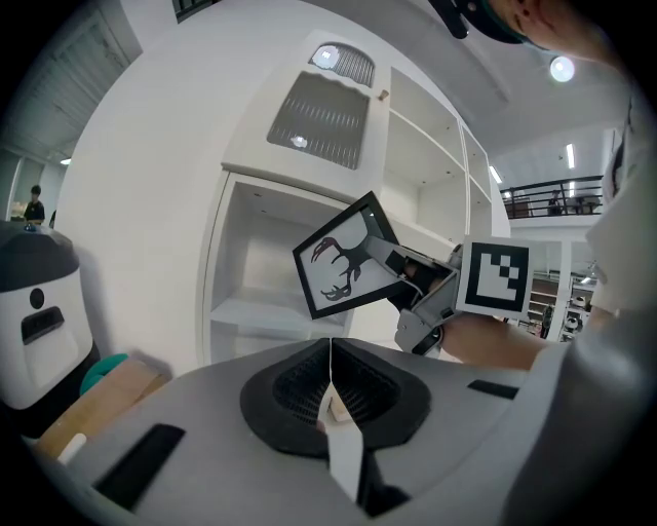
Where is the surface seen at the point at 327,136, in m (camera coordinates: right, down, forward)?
(-0.005, -0.249, 0.254)

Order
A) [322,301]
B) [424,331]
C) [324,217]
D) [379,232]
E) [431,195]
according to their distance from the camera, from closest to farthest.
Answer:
[424,331] → [379,232] → [322,301] → [324,217] → [431,195]

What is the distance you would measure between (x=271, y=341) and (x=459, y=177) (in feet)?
3.084

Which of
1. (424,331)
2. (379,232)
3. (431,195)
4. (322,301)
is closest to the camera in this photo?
(424,331)

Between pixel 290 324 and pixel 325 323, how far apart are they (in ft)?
0.245

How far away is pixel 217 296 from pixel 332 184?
0.295 metres

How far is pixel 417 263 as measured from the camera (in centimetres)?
14.9

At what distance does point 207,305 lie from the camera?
0.219 m

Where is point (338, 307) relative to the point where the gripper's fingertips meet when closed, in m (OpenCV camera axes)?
(0.005, 0.022, 0.143)

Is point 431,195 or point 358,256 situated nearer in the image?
point 358,256

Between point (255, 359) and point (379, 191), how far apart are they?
1.071 ft

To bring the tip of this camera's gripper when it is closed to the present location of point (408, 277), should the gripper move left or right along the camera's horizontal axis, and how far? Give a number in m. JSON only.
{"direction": "right", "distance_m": 0.078}

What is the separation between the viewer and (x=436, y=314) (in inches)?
4.83

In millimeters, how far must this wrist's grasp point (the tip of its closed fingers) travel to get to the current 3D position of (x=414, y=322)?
94

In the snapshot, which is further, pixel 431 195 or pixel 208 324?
pixel 431 195

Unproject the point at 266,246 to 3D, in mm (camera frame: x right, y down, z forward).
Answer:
(-202, -52, 464)

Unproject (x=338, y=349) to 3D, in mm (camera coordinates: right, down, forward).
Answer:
(5, 58, 94)

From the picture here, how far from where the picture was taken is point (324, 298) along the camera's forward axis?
26.9 cm

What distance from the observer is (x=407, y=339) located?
15.7 cm

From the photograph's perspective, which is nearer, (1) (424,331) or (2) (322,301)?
(1) (424,331)

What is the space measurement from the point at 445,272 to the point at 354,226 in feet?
0.468

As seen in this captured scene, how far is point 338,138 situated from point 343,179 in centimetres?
9.6

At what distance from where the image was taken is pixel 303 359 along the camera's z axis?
0.073m

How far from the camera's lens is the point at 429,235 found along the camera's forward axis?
36.8 cm

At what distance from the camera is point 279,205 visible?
1.091ft

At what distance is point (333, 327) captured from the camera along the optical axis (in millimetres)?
295

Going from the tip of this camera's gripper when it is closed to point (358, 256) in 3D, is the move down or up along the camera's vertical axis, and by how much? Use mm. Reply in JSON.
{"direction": "up", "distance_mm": 63}
